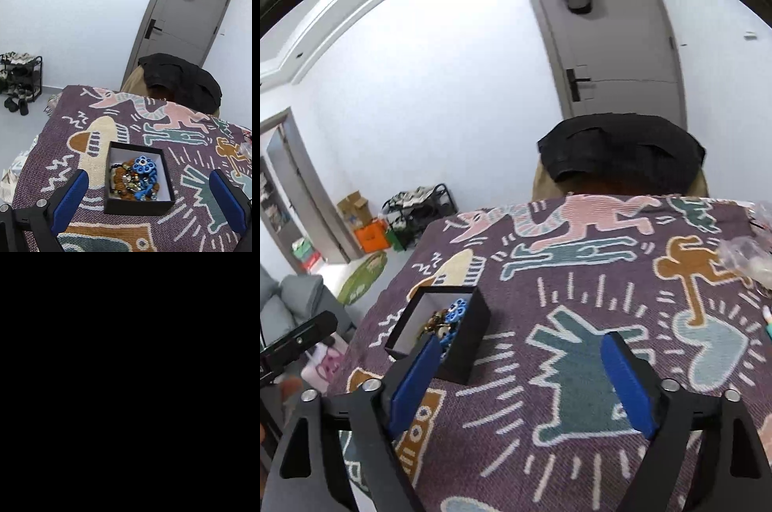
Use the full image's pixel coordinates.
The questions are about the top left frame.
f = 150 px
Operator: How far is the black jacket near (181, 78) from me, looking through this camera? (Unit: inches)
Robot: 27.6 in
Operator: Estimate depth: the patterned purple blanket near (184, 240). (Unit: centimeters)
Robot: 19.6 cm
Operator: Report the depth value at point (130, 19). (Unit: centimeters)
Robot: 132.8 cm
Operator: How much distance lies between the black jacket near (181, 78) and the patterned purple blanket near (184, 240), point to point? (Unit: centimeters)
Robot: 69.1 cm
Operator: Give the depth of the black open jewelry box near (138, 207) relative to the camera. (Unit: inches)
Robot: 8.0 in
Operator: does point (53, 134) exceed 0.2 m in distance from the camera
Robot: yes
